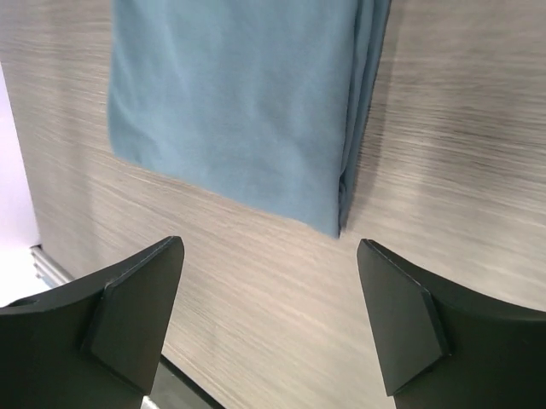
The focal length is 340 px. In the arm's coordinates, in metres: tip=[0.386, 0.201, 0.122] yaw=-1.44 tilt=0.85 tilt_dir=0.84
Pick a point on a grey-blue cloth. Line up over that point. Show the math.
Grey-blue cloth: pixel (240, 97)
Spot straight below the gripper: (357, 200)
Gap right in the picture ~ -0.084 m
Gap up in the picture ~ 0.068 m
Picture right, in the arm's axes = (cos(yaw), sin(yaw)) = (cos(-1.44), sin(-1.44)) = (0.130, -0.991)
Picture up, in the arm's axes = (-sin(yaw), cos(yaw)) = (0.991, 0.130)
Move = gap right * picture right + gap up * picture up = -0.084 * (0.130, -0.991) + 0.068 * (0.991, 0.130) = (0.056, 0.092) m
Target = tip + move = (0.386, 0.201) + (0.056, 0.092) = (0.442, 0.293) m
Length of the move = sqrt(0.056**2 + 0.092**2) = 0.108 m
Lined up before moving (within 0.02 m)? 0.108 >= 0.02, so no
